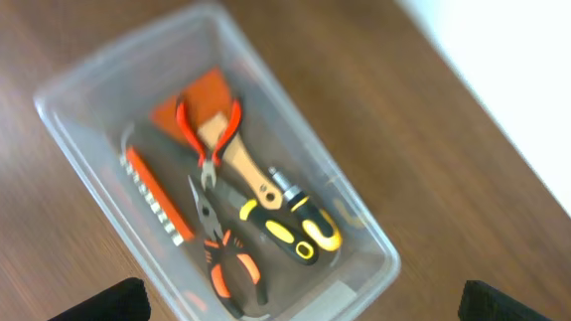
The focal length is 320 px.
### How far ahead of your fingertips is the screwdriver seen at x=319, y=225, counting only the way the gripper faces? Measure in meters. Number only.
0.238

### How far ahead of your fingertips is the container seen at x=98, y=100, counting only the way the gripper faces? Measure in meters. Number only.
0.305

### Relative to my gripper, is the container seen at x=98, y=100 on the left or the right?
left

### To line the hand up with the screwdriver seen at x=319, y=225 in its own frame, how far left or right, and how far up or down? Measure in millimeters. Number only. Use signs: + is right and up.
16, -128

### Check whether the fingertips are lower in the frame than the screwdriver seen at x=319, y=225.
yes

